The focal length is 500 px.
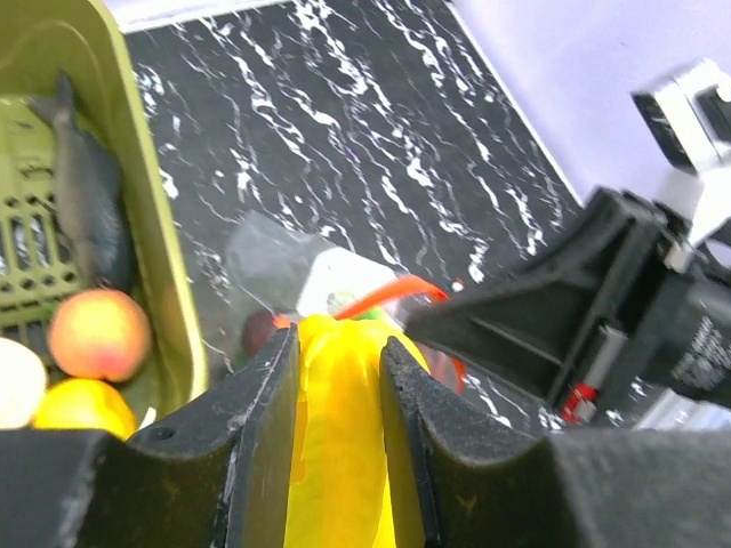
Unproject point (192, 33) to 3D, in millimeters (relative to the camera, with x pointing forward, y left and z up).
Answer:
(572, 204, 283)

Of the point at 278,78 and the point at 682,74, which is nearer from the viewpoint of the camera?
the point at 682,74

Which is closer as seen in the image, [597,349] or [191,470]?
[191,470]

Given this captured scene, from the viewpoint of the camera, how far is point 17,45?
393 millimetres

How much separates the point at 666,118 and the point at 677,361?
0.335 feet

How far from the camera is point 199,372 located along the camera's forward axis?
299mm

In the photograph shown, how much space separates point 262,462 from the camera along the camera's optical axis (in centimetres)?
7.9

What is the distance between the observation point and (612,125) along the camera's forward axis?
2.347 ft

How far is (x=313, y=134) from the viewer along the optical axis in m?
0.60

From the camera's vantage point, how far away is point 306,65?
62.8 centimetres

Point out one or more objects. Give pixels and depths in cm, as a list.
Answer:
- grey fish [87,194]: 39.7 cm

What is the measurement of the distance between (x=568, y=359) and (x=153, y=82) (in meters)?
0.51

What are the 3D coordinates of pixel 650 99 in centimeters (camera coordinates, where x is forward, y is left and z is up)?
(20.6, -11.7, 7.1)

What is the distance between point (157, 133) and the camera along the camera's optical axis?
51.5 cm

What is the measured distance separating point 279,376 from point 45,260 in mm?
409

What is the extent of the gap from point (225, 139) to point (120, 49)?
0.668ft

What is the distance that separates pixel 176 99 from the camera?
0.54 metres

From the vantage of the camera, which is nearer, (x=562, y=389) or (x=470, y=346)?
(x=562, y=389)
